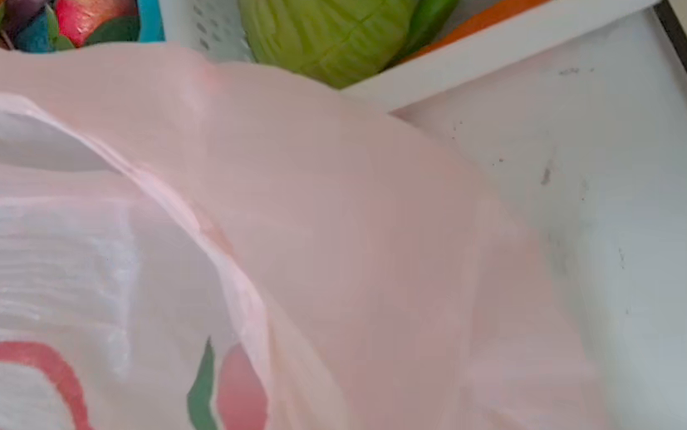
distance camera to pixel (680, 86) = 12.5 in
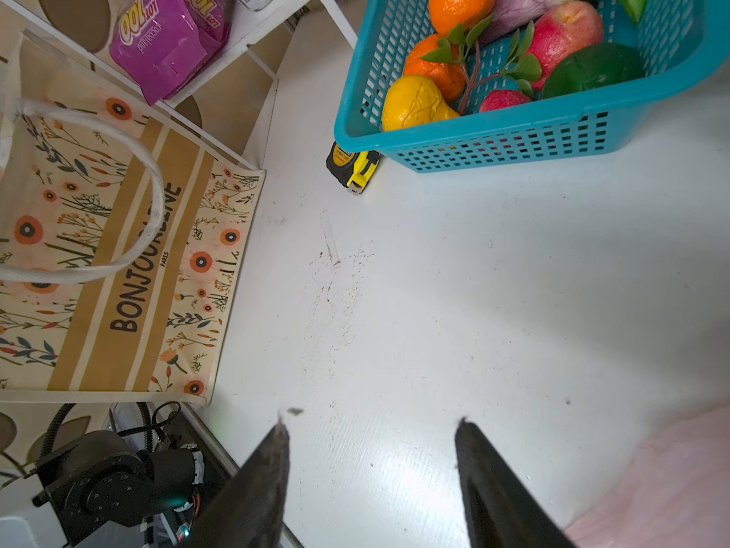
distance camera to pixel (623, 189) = 9.3 in
